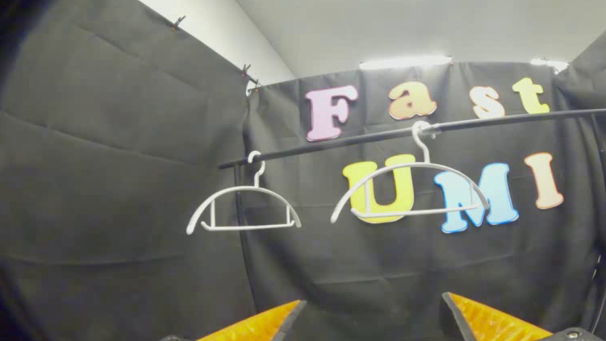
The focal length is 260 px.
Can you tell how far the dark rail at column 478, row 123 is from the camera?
47.6 centimetres
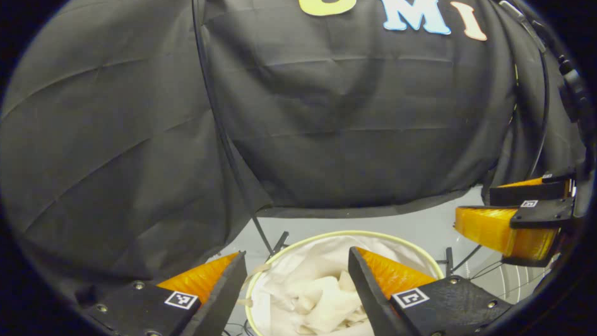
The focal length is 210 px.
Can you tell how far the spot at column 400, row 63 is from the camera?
73.1 centimetres
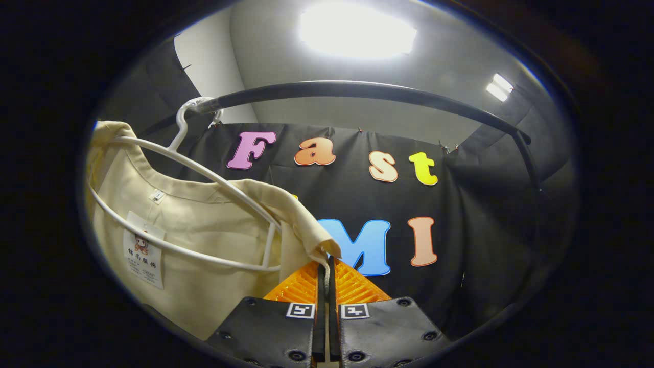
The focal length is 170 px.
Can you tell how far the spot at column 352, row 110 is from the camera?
214.2 centimetres
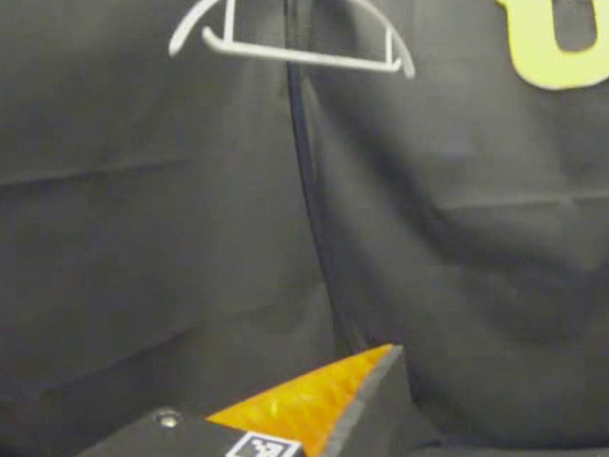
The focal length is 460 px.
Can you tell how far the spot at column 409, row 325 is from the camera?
117.8 centimetres
